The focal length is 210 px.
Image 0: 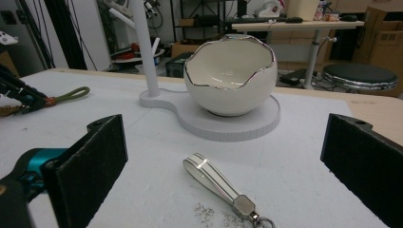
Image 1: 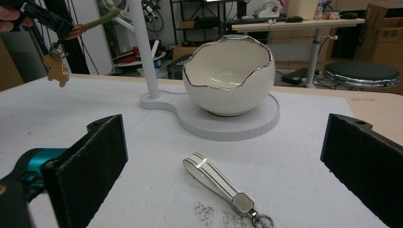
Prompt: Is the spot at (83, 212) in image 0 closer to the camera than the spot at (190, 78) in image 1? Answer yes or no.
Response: Yes.

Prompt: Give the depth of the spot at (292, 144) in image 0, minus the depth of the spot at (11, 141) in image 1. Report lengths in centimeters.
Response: -6.0

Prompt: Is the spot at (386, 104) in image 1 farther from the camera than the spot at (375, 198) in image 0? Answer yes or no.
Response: Yes.

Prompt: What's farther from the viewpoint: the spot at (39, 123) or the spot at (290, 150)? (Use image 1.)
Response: spot at (39, 123)

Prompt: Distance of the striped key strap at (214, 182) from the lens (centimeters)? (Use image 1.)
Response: 20.4

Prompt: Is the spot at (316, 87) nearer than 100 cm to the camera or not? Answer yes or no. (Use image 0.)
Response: No.

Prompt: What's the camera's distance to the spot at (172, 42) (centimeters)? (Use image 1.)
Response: 334.3

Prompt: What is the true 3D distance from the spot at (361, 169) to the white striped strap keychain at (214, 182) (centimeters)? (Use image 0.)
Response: 14.7

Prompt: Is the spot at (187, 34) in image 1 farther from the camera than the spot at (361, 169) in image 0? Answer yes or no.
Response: Yes.

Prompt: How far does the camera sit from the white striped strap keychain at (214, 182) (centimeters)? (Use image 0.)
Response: 20.2

